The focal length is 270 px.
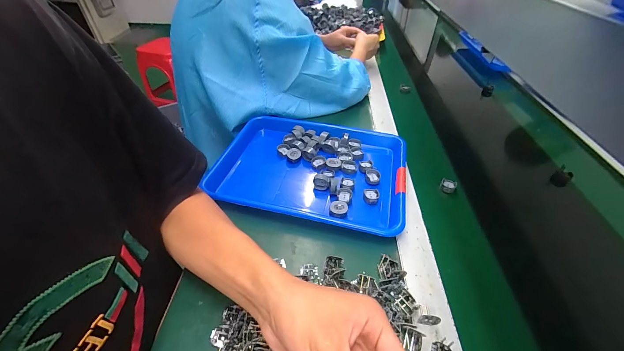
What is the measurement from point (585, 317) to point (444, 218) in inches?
13.85

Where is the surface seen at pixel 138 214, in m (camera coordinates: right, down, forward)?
(-0.172, 0.038, 0.263)

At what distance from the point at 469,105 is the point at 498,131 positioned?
31.4 centimetres

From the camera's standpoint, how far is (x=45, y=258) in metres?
0.17

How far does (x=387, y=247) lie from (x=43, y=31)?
412 mm

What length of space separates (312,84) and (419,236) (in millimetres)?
391

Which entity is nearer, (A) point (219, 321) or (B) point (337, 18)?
(A) point (219, 321)

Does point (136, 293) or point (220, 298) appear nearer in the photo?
point (136, 293)

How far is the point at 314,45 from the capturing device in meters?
0.56

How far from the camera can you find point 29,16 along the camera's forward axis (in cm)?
16.4

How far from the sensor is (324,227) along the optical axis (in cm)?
41.4

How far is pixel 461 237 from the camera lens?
528 mm

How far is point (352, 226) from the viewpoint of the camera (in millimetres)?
385

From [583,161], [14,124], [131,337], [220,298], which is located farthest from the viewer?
[583,161]

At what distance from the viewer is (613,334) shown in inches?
19.88

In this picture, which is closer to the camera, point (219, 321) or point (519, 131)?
point (219, 321)

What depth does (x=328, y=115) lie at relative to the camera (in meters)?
0.65

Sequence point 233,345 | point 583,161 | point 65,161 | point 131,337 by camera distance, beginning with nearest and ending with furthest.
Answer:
point 65,161
point 131,337
point 233,345
point 583,161

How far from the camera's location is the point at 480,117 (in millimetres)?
1420

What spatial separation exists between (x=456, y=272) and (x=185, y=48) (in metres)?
0.76

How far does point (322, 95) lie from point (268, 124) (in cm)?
14.3

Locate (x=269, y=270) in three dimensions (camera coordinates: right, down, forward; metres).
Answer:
(-0.037, 0.084, 0.232)

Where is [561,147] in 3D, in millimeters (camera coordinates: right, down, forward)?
(815, -92, 868)
